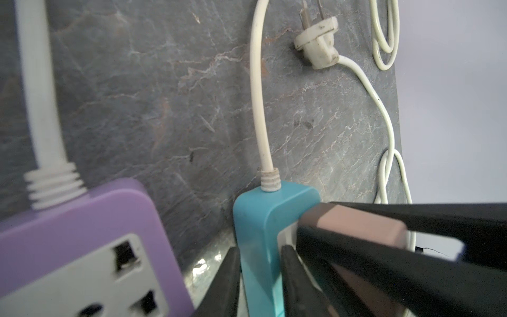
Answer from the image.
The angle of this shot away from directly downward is 36°.
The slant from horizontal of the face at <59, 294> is 1°.
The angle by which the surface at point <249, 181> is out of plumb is 90°.
